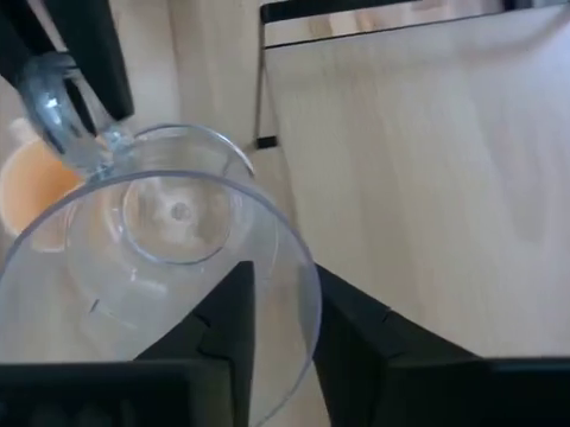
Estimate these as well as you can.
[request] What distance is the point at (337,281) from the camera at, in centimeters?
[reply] 9.3 cm
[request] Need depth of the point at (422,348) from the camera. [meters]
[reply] 0.065 m
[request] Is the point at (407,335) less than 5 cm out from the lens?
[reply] no
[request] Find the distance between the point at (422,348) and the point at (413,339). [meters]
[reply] 0.003 m
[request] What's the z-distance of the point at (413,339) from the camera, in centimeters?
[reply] 6.8 cm
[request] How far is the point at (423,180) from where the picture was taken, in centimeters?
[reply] 25.9 cm
